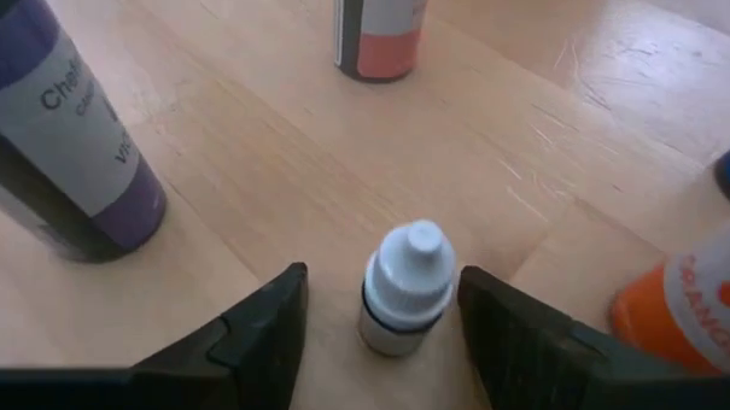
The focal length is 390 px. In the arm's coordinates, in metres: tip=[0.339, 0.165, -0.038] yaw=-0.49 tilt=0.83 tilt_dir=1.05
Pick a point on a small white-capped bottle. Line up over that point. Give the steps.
Small white-capped bottle: at (409, 281)
Where the gripper would land: (391, 282)
Offset right in the picture ≈ -0.001 m
Offset up in the picture ≈ -0.011 m
Picture right, in the arm's axes = (cos(yaw), sin(yaw)) = (cos(-0.49), sin(-0.49)) = (0.882, -0.471)
Picture up, in the arm's axes = (-sin(yaw), cos(yaw)) = (0.471, 0.882)
Move = offset right × picture right + offset up × picture up = -0.001 × (0.882, -0.471) + (-0.011) × (0.471, 0.882) = (-0.006, -0.009) m
Target = tip + move = (0.339, 0.165) + (-0.006, -0.009) = (0.333, 0.156) m
Length of the move = √((-0.006)² + (-0.009)²) = 0.011 m
Lined up before the move (within 0.02 m)? 0.011 < 0.02, so yes
